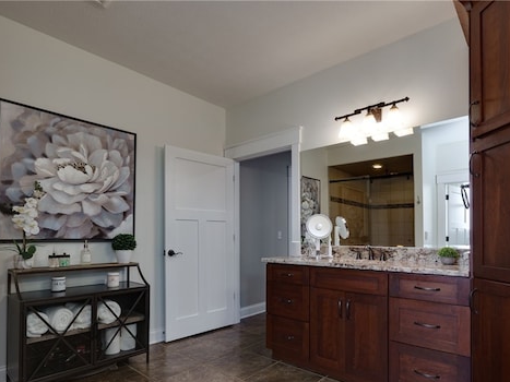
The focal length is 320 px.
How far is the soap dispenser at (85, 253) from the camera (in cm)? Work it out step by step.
Edge pixels: (85, 239), (85, 263)
Actual span ≈ 19.6 cm
Span in pixels = 263 - 239 = 24 px
Distance from the camera = focal length · actual span / span in pixels = 320 · 19.6 / 24 = 261.3 cm
